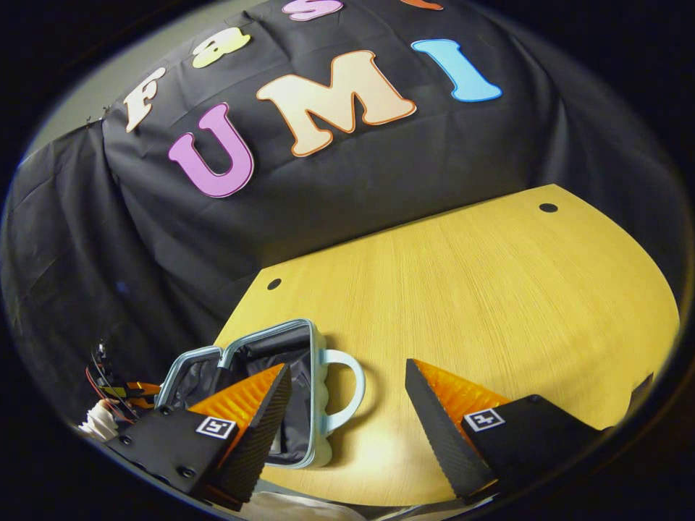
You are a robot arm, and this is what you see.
Q1. Tell me the distance from the viewpoint to the suitcase @ 258,354.
A: 430 millimetres B: 749 millimetres
A1. A

Q2. Who's farther from the camera here, the spot at 383,388 or the worktop @ 460,289?
A: the worktop @ 460,289 B: the spot at 383,388
A2. A

Q3. What's the range from the camera to the spot at 229,250?
A: 391 millimetres B: 762 millimetres
A3. B

Q4. Does the spot at 460,392 fall at a range of less than 190 millimetres from the camera?
A: No B: Yes
A4. B

